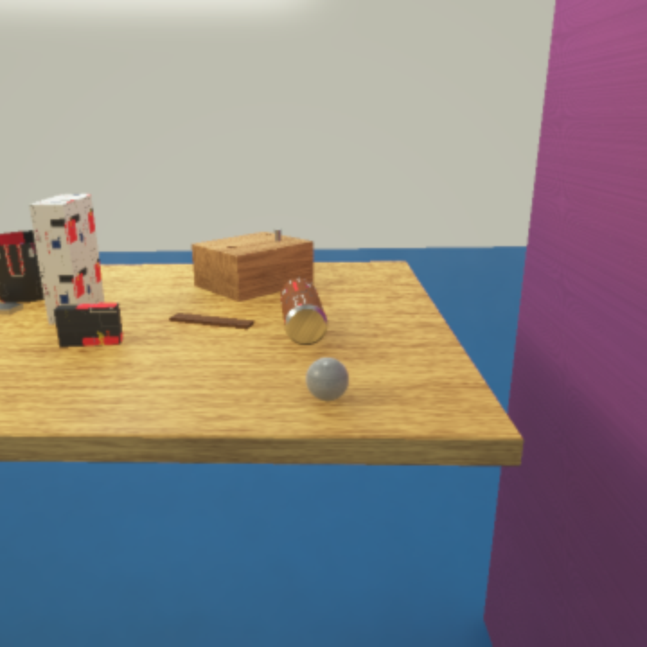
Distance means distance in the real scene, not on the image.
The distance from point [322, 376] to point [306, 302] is 173 millimetres.
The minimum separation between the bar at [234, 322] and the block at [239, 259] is 88 millimetres.
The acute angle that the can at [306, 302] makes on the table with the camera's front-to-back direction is 7°.
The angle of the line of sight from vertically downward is 71°.
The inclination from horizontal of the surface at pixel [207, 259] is 89°.
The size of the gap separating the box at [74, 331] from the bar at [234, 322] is 83 millimetres.
